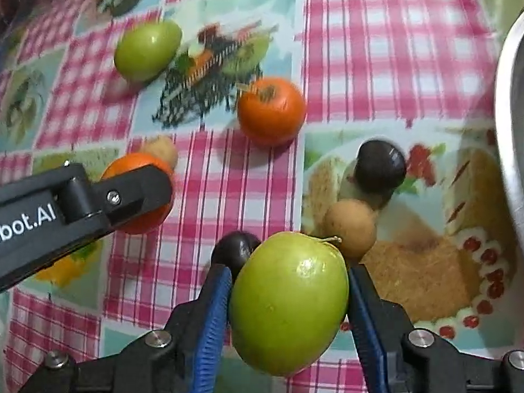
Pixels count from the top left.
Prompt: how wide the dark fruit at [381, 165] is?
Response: Approximately 0.024 meters

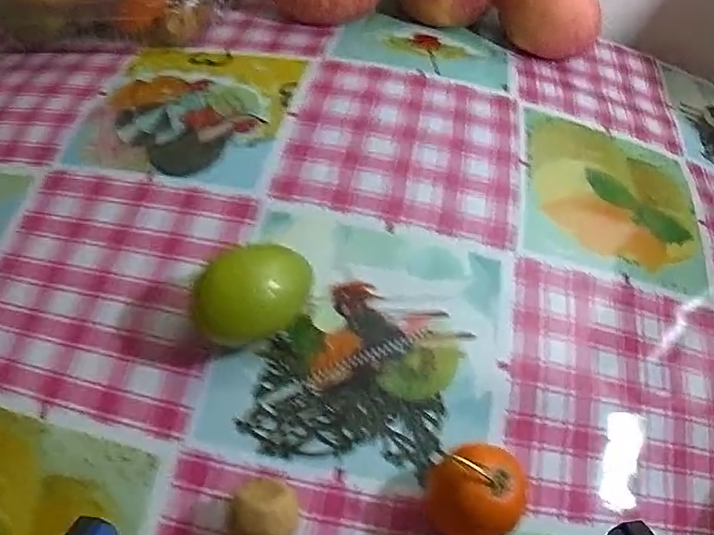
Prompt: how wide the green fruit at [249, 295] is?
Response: Approximately 0.048 meters

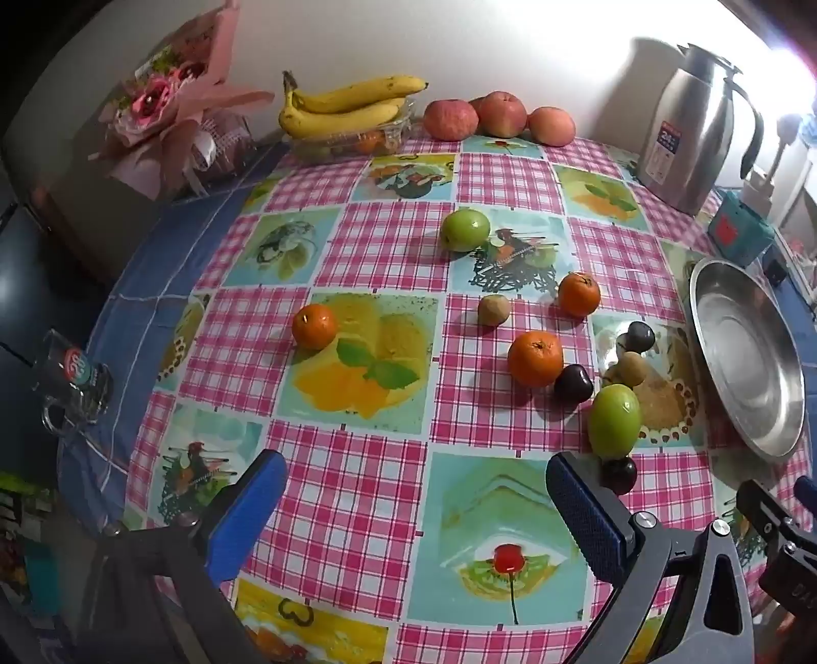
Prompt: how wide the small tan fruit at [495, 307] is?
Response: Approximately 0.025 meters

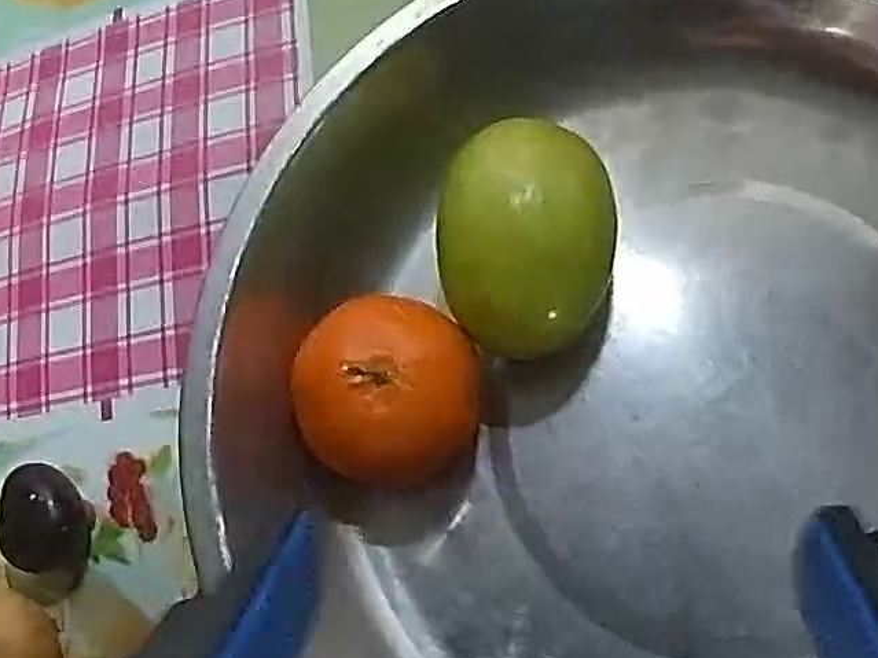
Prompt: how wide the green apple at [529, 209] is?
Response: Approximately 0.037 meters

